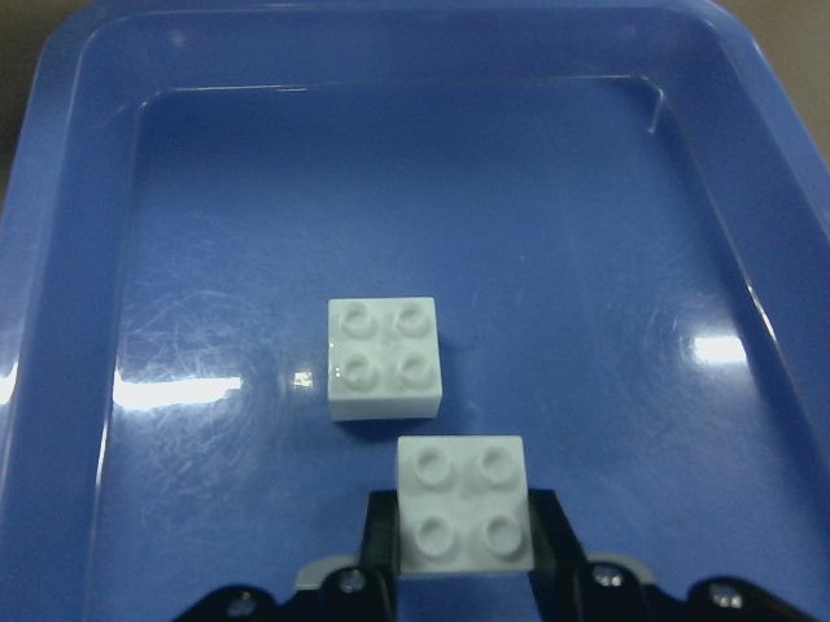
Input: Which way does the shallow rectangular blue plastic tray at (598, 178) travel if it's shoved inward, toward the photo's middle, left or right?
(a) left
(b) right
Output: a
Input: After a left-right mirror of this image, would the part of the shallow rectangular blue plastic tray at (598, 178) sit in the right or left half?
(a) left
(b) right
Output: a
